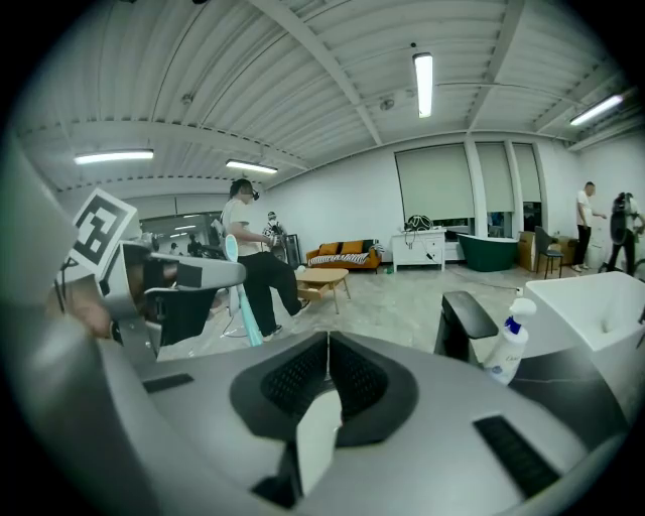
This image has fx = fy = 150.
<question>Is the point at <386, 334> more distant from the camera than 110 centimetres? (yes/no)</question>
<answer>Yes.</answer>
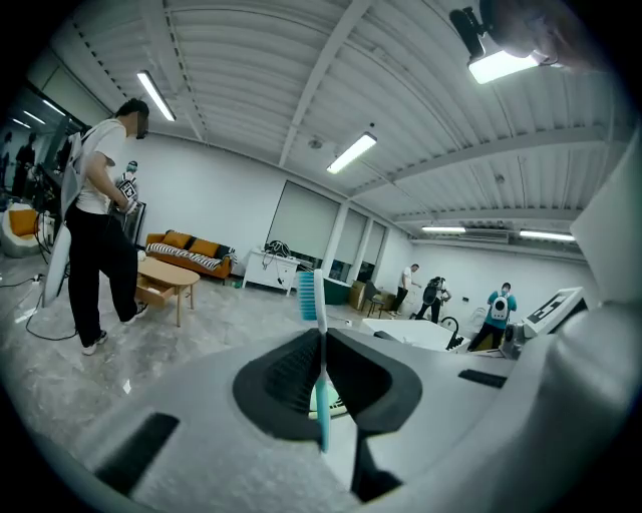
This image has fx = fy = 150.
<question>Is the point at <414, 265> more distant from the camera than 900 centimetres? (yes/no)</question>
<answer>No.</answer>
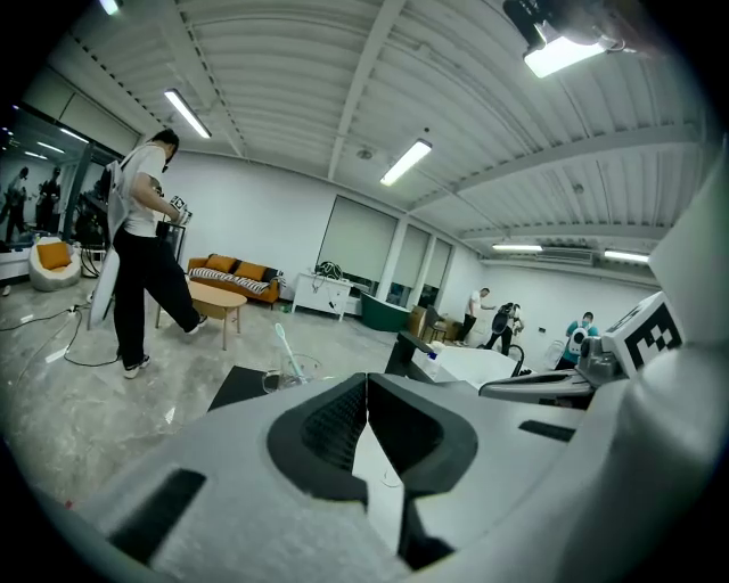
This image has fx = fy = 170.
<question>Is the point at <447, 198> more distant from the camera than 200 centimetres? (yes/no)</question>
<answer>Yes.</answer>
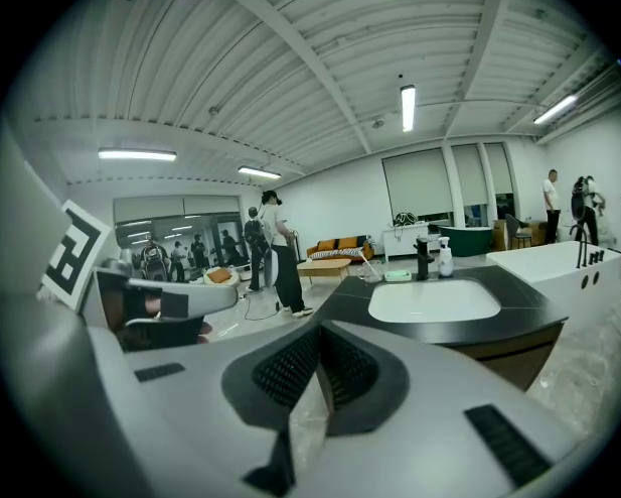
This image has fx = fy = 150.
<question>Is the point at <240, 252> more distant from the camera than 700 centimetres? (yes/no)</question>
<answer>No.</answer>
